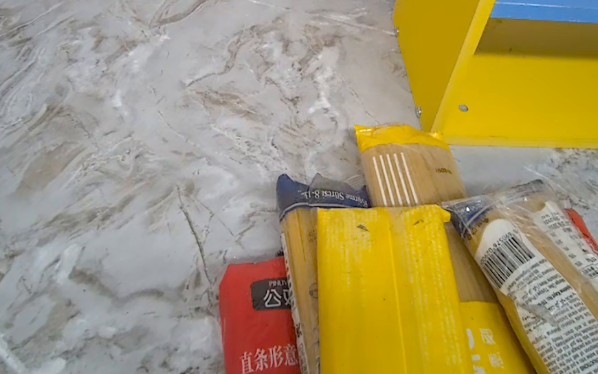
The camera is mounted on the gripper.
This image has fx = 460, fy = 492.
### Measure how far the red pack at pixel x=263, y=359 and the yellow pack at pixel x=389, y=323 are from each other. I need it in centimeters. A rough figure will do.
8 centimeters.

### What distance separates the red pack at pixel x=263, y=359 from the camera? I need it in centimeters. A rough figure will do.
29 centimeters.

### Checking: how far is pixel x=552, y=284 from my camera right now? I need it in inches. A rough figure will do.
11 inches.

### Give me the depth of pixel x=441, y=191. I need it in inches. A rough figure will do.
14 inches.

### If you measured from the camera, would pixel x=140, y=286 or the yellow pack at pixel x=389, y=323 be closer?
The yellow pack at pixel x=389, y=323.

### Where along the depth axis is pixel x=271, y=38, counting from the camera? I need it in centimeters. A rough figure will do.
52 centimeters.

